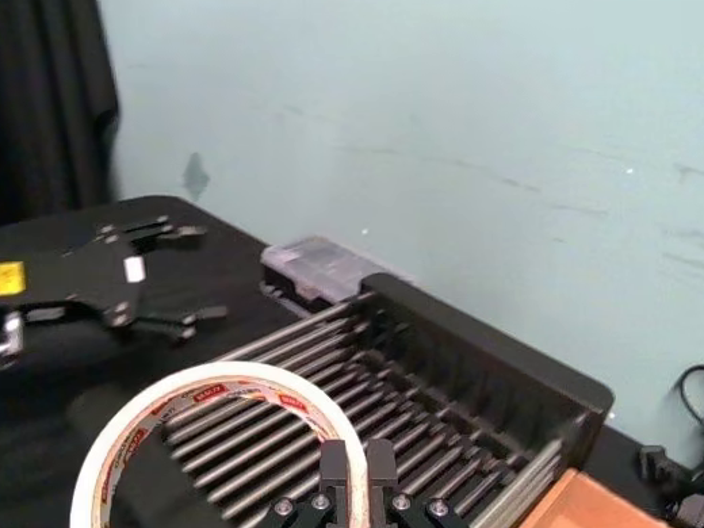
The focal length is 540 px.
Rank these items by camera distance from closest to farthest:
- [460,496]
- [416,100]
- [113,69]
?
[460,496], [416,100], [113,69]

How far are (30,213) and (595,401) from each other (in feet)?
3.406

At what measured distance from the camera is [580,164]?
41.2 cm

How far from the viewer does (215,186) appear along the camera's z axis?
796 millimetres

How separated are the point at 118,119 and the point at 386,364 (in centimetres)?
76.5

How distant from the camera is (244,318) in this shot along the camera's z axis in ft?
1.823

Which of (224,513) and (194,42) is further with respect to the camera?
(194,42)

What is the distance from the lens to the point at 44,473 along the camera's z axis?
14.11 inches

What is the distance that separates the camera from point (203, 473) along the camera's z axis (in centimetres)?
35.8

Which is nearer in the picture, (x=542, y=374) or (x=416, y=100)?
(x=542, y=374)

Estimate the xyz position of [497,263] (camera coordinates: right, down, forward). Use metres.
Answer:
(0.132, 0.000, 0.488)

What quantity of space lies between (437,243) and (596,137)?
17.7cm

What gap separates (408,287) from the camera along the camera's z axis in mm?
458

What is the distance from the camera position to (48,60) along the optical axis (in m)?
0.898

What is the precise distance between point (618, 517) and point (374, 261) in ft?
1.134

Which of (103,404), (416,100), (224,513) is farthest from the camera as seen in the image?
(416,100)

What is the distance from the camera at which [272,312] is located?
570 mm

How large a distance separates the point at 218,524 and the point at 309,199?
461mm

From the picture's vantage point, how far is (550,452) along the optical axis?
309 millimetres

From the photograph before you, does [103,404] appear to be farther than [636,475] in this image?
No

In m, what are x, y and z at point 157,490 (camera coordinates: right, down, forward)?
(-0.095, 0.111, 0.252)

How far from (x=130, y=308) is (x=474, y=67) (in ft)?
1.088

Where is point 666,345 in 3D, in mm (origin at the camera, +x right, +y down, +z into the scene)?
(236, 62, 401)
